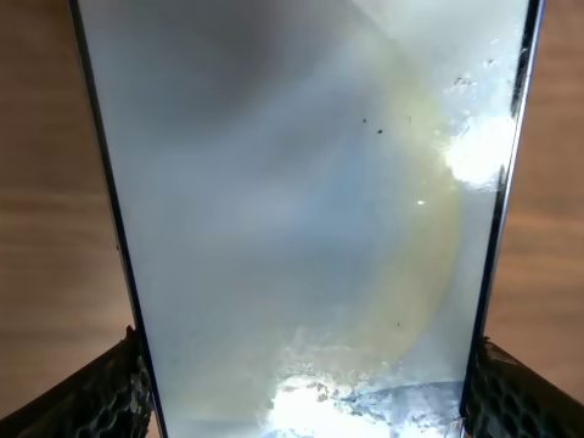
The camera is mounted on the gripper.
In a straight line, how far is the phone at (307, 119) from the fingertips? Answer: That's about 0.06 meters.
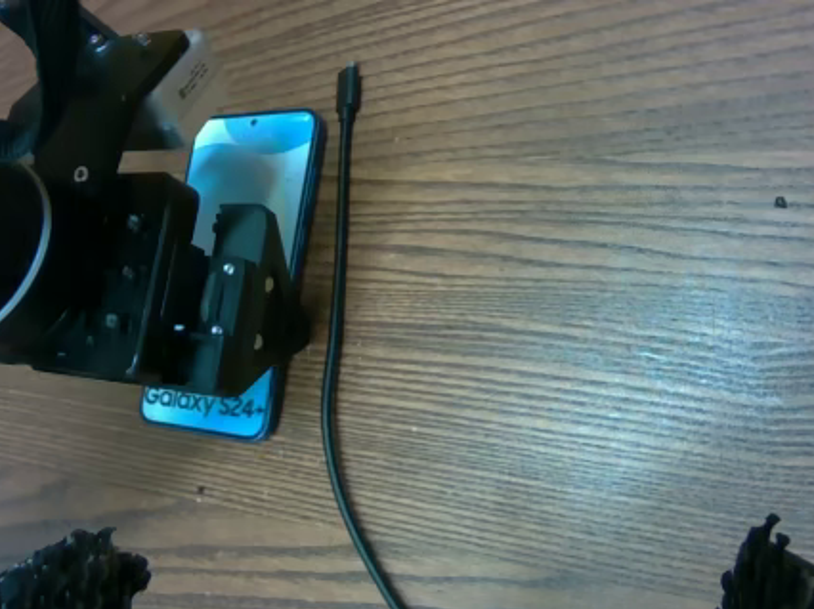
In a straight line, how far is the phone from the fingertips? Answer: That's about 0.25 meters.
